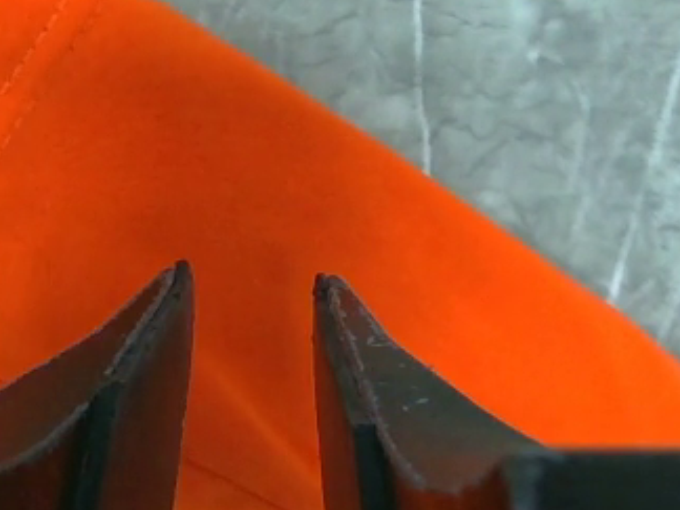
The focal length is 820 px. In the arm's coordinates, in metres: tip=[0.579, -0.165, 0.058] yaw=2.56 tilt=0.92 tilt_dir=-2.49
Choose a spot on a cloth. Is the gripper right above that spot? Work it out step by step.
Cloth: at (89, 143)
Where the gripper would land: (209, 272)
Gap right in the image ≈ -0.026 m
Gap up in the image ≈ 0.026 m
Image right, in the arm's axes = (cos(yaw), sin(yaw)) = (cos(2.56), sin(2.56)) = (-0.836, 0.549)
Image up, in the arm's axes = (-sin(yaw), cos(yaw)) = (-0.549, -0.836)
Move = gap right × image right + gap up × image up = -0.026 × (-0.836, 0.549) + 0.026 × (-0.549, -0.836) = (0.007, -0.036) m
Goal = tip + move = (0.579, -0.165) + (0.007, -0.036) = (0.586, -0.201) m
Length of the move = √(0.007² + (-0.036)²) = 0.037 m
Lined up (within 0.02 m)? 0.037 ≥ 0.02, so no
